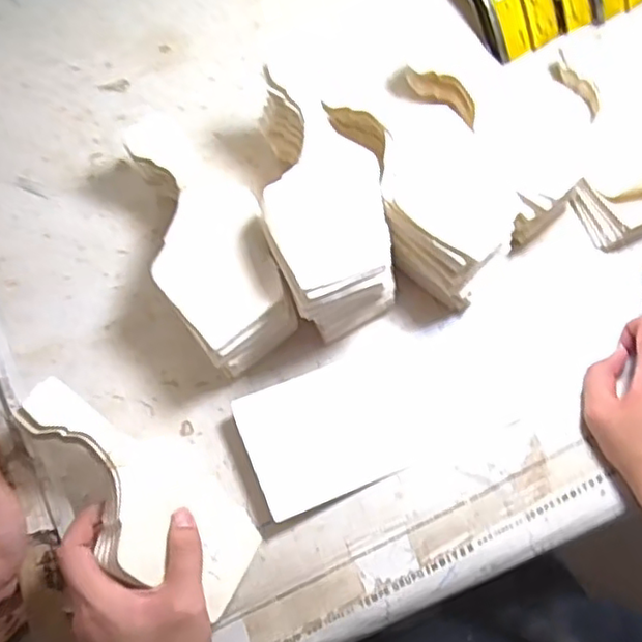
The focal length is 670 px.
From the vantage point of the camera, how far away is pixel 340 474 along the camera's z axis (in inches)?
20.22

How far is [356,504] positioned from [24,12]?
0.545 m

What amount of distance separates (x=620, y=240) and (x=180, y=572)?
426 mm

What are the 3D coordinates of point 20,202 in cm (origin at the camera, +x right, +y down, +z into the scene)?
(-26.0, -10.3, 58.1)

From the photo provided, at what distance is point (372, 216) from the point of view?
1.541 feet

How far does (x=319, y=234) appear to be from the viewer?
1.503 feet

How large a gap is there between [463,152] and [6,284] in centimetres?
41.7

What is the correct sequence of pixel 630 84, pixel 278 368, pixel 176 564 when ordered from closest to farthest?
pixel 176 564, pixel 278 368, pixel 630 84

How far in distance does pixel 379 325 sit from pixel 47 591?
0.324m

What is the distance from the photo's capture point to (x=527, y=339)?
53.7 cm

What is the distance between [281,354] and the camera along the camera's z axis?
54.6 centimetres

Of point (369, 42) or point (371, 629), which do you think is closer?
point (371, 629)

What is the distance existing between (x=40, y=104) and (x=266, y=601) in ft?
1.531

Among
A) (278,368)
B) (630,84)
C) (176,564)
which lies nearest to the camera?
(176,564)

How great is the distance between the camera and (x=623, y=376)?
0.520 m

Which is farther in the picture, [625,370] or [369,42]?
[369,42]

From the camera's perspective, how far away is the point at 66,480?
0.518 metres

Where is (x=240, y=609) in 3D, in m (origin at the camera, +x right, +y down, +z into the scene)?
(-0.059, 0.212, 0.494)

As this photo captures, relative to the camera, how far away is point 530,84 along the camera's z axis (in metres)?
0.611

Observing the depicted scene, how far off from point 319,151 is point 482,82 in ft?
0.725

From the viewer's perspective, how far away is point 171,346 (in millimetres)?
548

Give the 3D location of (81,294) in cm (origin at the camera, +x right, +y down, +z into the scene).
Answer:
(-19.9, -2.2, 55.8)

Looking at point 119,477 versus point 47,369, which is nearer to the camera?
point 119,477
